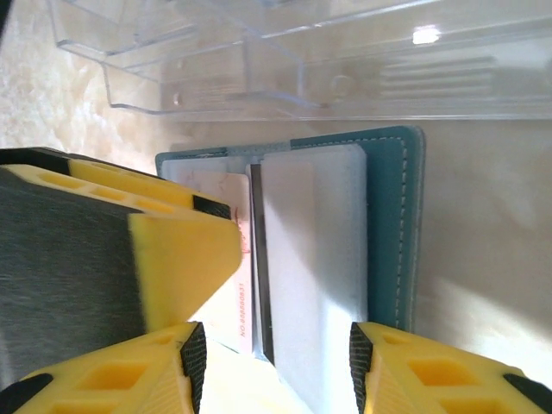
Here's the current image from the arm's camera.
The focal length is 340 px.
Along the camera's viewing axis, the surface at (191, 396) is 0.083 m out.
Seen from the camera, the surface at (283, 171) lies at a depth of 0.112 m.
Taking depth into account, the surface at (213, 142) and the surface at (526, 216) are 0.133 m apart.
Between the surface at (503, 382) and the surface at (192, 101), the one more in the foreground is the surface at (503, 382).
